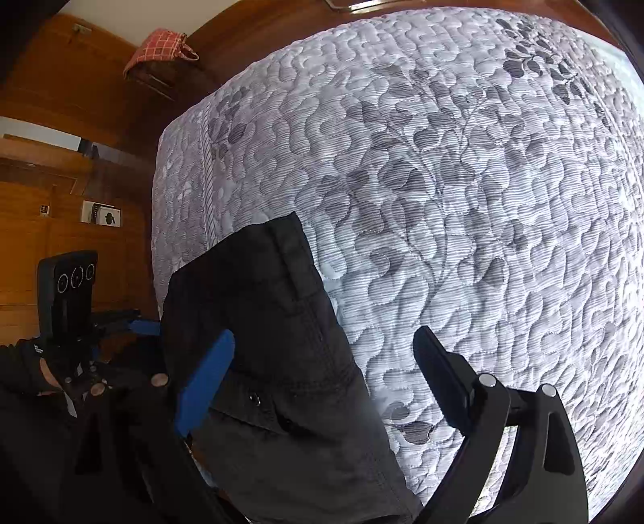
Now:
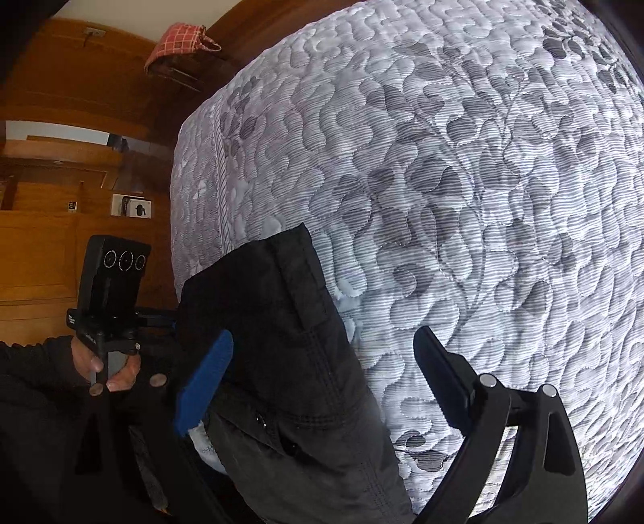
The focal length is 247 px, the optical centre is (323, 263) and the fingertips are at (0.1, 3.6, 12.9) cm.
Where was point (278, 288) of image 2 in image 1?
[276, 264]
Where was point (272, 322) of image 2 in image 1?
[268, 296]
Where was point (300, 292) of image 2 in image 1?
[295, 266]
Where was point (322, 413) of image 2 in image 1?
[316, 378]
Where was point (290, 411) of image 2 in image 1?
[286, 380]
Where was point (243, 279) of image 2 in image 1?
[240, 257]
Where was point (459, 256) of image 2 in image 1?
[425, 239]
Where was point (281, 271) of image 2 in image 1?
[279, 248]
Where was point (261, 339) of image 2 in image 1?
[256, 312]
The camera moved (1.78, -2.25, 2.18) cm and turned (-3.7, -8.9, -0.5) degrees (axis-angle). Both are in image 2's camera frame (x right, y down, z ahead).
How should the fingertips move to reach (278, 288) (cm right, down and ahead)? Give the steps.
Match in image 1: (276, 264)
Lens distortion: small
Corrected for the turn = (276, 264) rotated by (3.7, 8.9, 0.5) degrees = (315, 248)
Disparity in y = 248 - 288 = -40 px
Pixels from centre = 248 - 263 = -15 px
Depth = (focal length * move down - pixels from centre * move ahead) / disparity = (247 * (-2.25) - (-15) * 2.18) / (-40) = (-555.75 - (-32.7)) / (-40) = -523.05 / (-40) = 13.1 cm
Right of the camera = (x - centre x) * depth / focal length = (278 - 323) * 13.1 / 247 = -2.4 cm
Down from the camera = (y - centre y) * depth / focal length = (288 - 263) * 13.1 / 247 = 1.3 cm
From the fingertips = (right, down, depth) - fingertips = (-2.4, 1.3, 13.1) - (0.1, 3.6, 12.9) = (-2.5, -2.3, 0.2) cm
Would the fingertips close on that exact spot? no
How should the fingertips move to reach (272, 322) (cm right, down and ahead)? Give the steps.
Match in image 1: (268, 296)
Lens distortion: small
Corrected for the turn = (268, 296) rotated by (3.7, 8.9, 0.5) degrees = (307, 279)
Disparity in y = 279 - 322 = -43 px
Pixels from centre = 279 - 263 = 16 px
Depth = (focal length * move down - pixels from centre * move ahead) / disparity = (247 * (-2.25) - 16 * 2.18) / (-43) = (-555.75 - 34.88) / (-43) = -590.63 / (-43) = 13.7 cm
Right of the camera = (x - centre x) * depth / focal length = (272 - 323) * 13.7 / 247 = -2.8 cm
Down from the camera = (y - centre y) * depth / focal length = (322 - 263) * 13.7 / 247 = 3.3 cm
From the fingertips = (right, down, depth) - fingertips = (-2.8, 3.3, 13.7) - (0.1, 3.6, 12.9) = (-2.9, -0.3, 0.8) cm
Would the fingertips close on that exact spot? maybe
